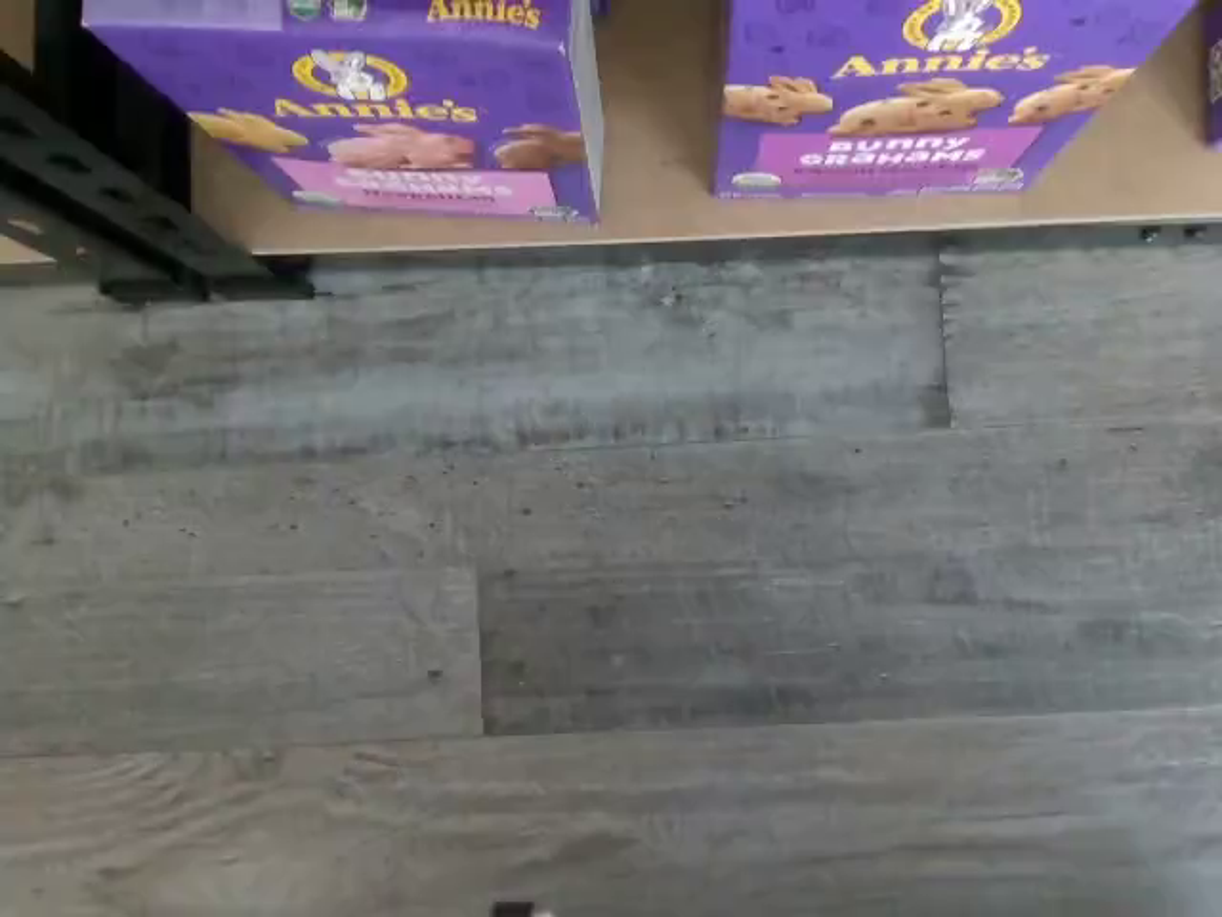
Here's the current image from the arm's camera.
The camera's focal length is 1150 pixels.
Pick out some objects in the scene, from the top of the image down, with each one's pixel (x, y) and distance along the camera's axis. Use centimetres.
purple cracker box: [823, 98], 40.1 cm
purple cracker box: [461, 107], 37.5 cm

